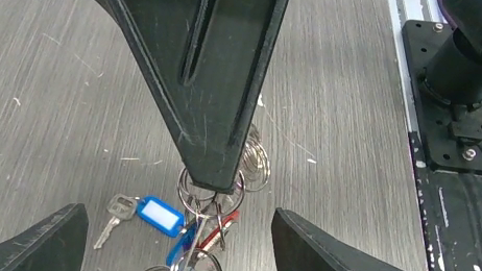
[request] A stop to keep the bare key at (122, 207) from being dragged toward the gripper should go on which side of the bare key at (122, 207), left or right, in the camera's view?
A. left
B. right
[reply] B
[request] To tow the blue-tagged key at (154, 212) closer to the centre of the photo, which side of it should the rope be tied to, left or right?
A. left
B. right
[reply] B
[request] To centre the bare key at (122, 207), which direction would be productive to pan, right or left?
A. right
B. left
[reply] B
